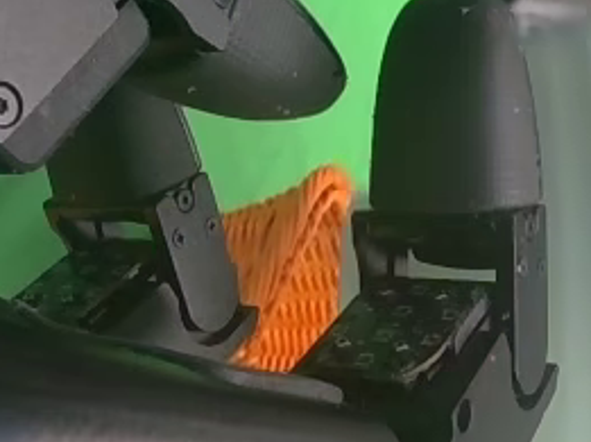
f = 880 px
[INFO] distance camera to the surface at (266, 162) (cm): 52
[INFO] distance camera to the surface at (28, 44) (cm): 11
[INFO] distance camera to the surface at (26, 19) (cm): 11
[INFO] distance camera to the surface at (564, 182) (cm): 19
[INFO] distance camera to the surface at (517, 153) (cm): 15
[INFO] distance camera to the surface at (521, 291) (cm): 15
